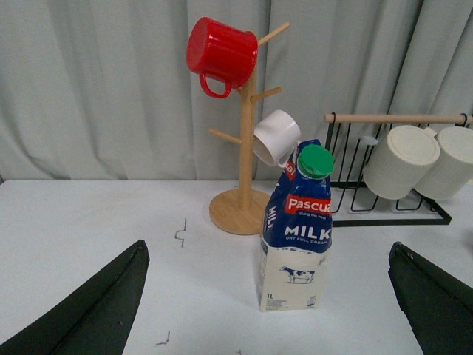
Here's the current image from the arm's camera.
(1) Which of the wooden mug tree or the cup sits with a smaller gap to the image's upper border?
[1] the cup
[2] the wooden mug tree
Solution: 1
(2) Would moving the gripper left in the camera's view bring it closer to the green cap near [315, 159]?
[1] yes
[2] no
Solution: 2
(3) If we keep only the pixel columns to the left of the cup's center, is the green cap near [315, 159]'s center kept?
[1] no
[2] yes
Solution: 1
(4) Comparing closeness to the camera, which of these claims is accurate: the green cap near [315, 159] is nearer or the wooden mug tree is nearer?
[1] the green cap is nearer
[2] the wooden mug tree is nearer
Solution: 1
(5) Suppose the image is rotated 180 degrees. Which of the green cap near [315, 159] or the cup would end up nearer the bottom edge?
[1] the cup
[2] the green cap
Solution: 1
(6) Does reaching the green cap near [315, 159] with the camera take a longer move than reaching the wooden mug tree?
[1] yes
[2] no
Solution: 2
